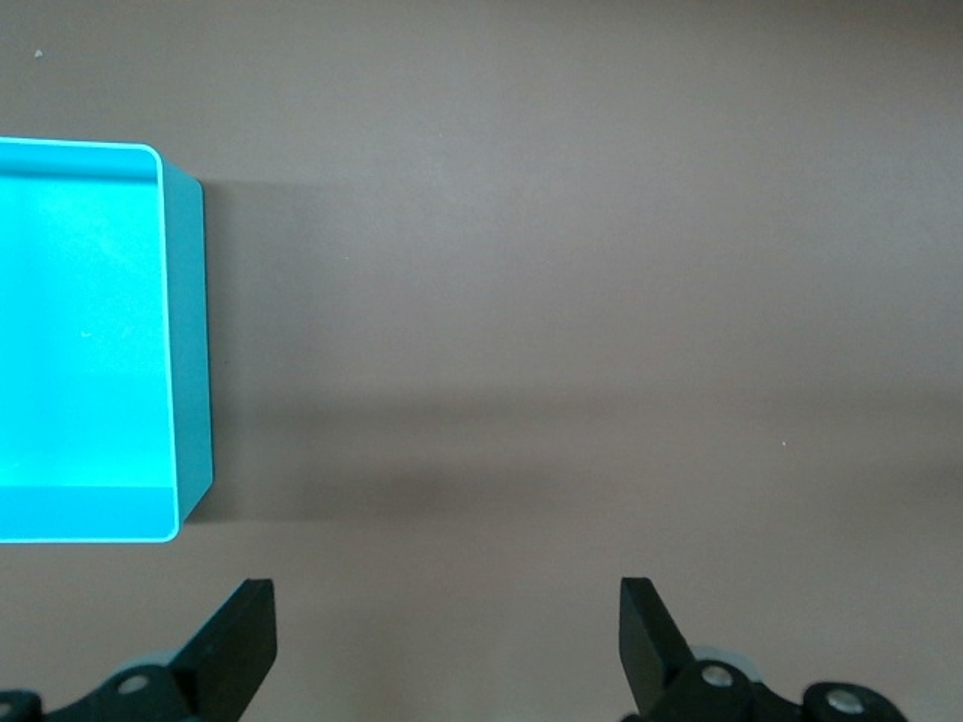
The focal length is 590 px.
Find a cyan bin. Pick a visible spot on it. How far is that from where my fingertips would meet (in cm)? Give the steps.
Where the fingertips would meet: pixel (449, 588), depth ≈ 16.4 cm
Cyan bin: pixel (106, 391), depth ≈ 55.1 cm
Forward = object depth - fingertip depth = 55.1 - 16.4 = 38.7 cm
Right of the fingertips ≈ -35.2 cm
Down from the fingertips ≈ -3.9 cm
Total distance = √(forward² + right² + down²) = √(38.7² + (-35.2)² + (-3.9)²) = 52.5 cm
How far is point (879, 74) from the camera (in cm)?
55.7
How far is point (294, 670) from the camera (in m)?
0.625
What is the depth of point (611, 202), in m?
0.560
